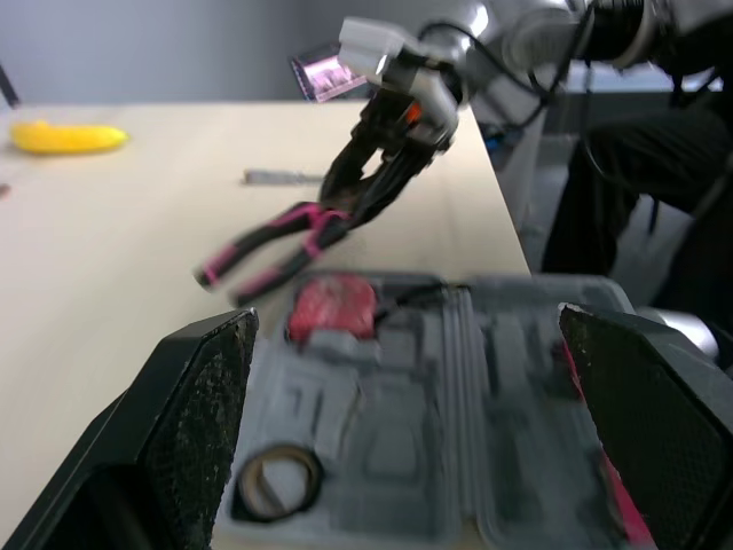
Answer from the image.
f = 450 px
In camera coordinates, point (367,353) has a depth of 289 millimeters.
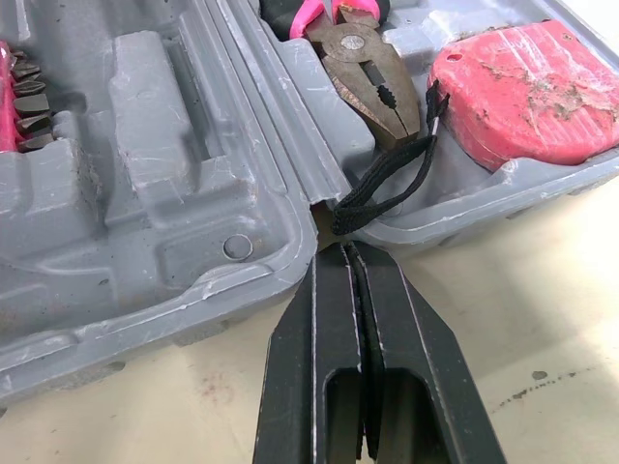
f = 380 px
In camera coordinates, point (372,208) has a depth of 93 millimeters.
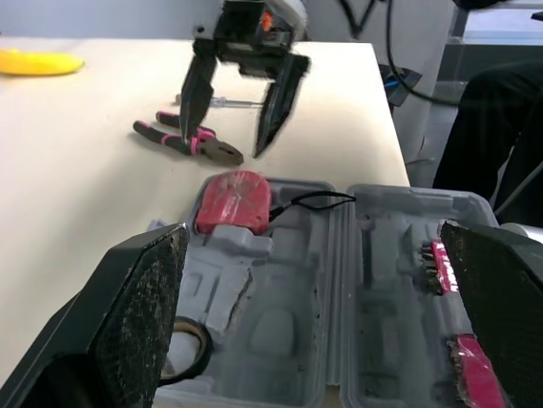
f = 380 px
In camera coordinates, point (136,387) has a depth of 68 millimeters.
